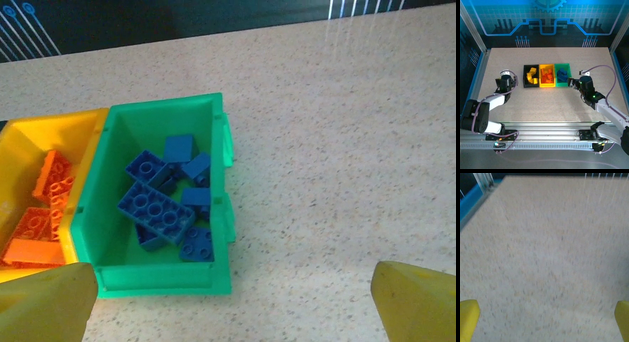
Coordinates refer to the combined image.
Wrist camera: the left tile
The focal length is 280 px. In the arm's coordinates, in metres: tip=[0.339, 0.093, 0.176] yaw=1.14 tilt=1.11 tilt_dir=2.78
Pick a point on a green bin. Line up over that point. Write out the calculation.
Green bin: pixel (164, 114)
Where the gripper would land: (261, 338)
Offset right in the image ~ -0.082 m
Offset up in the image ~ 0.196 m
Image right, in the arm's axes = (cos(yaw), sin(yaw)) = (cos(1.14), sin(1.14)) = (0.418, 0.909)
Image up, in the arm's axes = (-sin(yaw), cos(yaw)) = (-0.909, 0.418)
Move = offset right * image right + offset up * image up = -0.082 * (0.418, 0.909) + 0.196 * (-0.909, 0.418) = (-0.212, 0.007) m
Goal = tip + move = (0.339, 0.093) + (-0.212, 0.007) = (0.127, 0.100) m
Length of the move = sqrt((-0.212)**2 + 0.007**2) = 0.212 m
Lined up already (within 0.02 m)? 0.212 >= 0.02, so no
